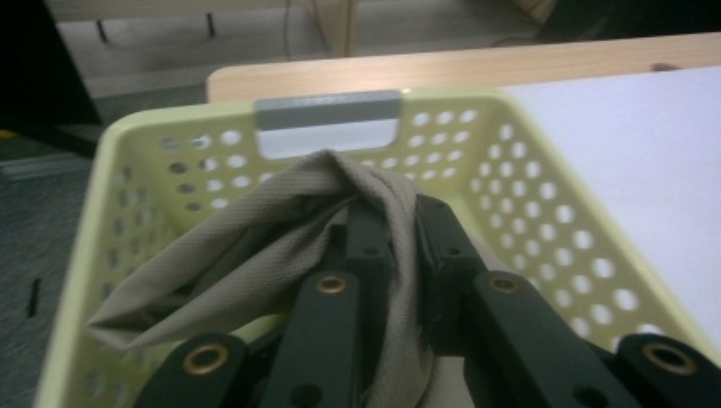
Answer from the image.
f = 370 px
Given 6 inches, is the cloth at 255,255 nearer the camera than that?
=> Yes
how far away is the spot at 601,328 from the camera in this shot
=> 6.5 inches
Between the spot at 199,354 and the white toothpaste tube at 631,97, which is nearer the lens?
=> I don't see the white toothpaste tube anywhere in the frame.
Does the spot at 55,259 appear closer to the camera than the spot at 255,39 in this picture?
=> Yes
